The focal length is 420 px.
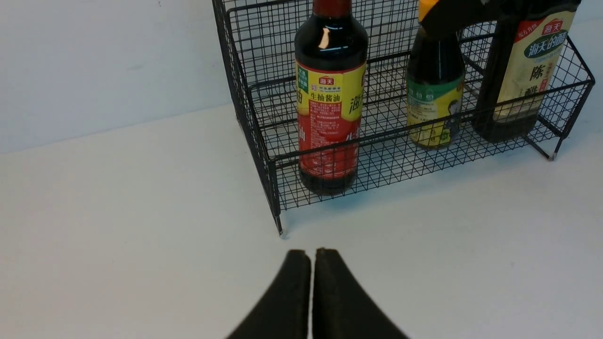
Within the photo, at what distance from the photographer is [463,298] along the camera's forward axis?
40.8cm

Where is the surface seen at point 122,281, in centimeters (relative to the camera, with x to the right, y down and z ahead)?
(-18.3, 10.8, 43.4)

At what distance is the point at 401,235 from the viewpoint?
46.7cm

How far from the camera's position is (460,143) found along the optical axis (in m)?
0.566

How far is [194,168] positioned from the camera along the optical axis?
557 millimetres

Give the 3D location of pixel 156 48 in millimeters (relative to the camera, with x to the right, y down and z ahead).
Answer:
(-193, -166, 562)

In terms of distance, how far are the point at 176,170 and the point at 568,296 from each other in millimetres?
460

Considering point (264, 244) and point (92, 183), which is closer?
point (264, 244)

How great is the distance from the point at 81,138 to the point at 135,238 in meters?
0.224

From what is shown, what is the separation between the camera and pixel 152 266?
446mm

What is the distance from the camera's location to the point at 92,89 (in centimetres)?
56.7

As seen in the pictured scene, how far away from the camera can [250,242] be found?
465 mm

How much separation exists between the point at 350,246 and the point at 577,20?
681 millimetres

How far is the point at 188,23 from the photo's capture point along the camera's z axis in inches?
21.83

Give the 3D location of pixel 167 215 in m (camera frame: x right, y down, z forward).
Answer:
(-0.159, 0.048, 0.497)

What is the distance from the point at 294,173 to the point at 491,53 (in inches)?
10.18

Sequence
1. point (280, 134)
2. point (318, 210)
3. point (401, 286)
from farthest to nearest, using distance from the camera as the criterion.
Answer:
1. point (280, 134)
2. point (318, 210)
3. point (401, 286)

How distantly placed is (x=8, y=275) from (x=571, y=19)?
2.015 ft

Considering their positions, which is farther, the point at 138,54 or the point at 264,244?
the point at 138,54

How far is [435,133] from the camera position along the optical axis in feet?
1.561

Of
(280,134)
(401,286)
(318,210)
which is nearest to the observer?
(401,286)

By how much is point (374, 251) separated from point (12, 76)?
481mm

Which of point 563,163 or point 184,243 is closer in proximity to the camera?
point 184,243
